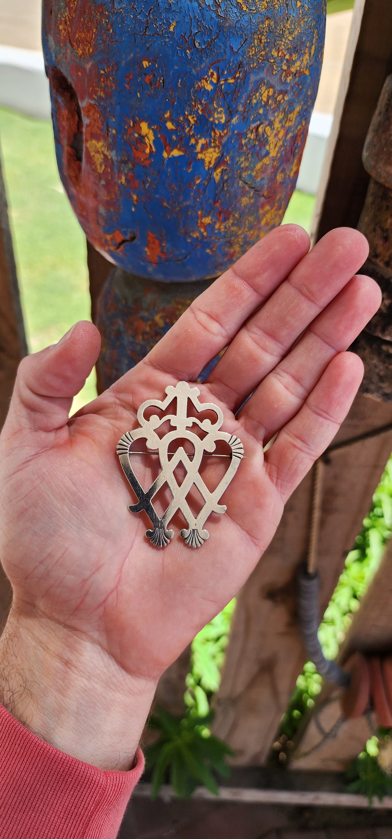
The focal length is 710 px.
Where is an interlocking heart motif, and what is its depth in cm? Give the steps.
Location: (175, 459)
Edge pixels: (180, 382), (182, 538)
Span in pixels = √((182 - 180)² + (538 - 382)²) = 156 px
Actual span ≈ 5.9 cm
Depth = focal length · actual span / span in pixels = 710 · 5.9 / 156 = 26.9 cm
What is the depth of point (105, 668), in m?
0.265
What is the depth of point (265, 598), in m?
0.393
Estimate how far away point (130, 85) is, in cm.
20.1
